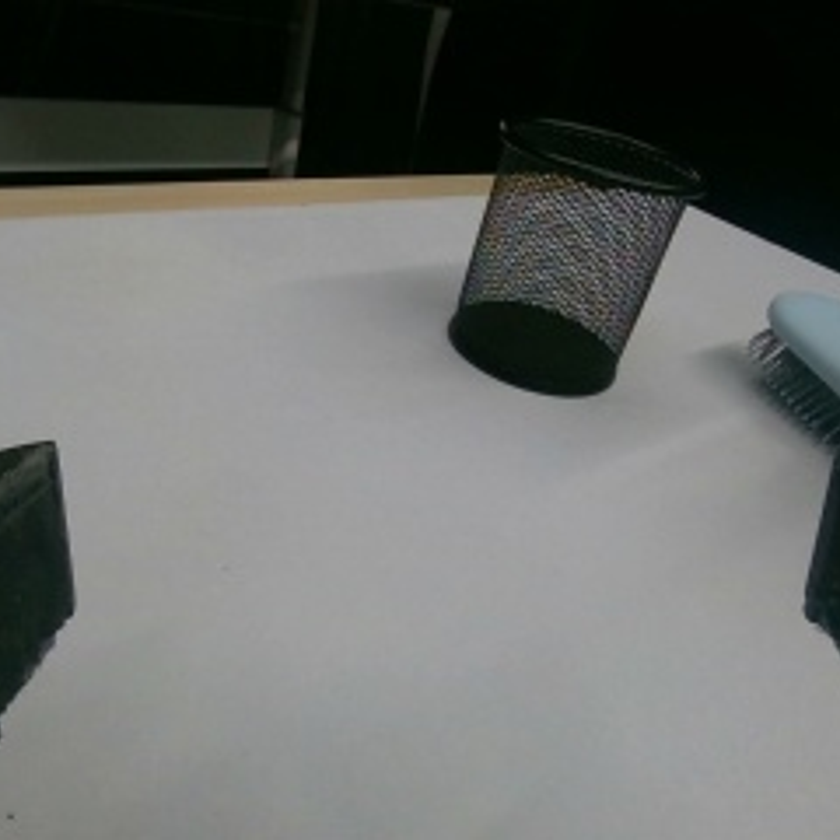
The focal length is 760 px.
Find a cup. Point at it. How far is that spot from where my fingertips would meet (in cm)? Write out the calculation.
Where the fingertips would meet: at (435, 470), depth ~ 11.4 cm
Cup: at (589, 197), depth ~ 29.3 cm
Ahead = object depth - fingertip depth = 29.3 - 11.4 = 17.9 cm
Right of the fingertips ~ 7.5 cm
Down from the fingertips ~ -9.3 cm
Total distance = sqrt(ahead**2 + right**2 + down**2) = sqrt(17.9**2 + 7.5**2 + (-9.3)**2) = 21.5 cm
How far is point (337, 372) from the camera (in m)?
0.32
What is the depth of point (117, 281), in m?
0.34
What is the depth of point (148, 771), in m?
0.17
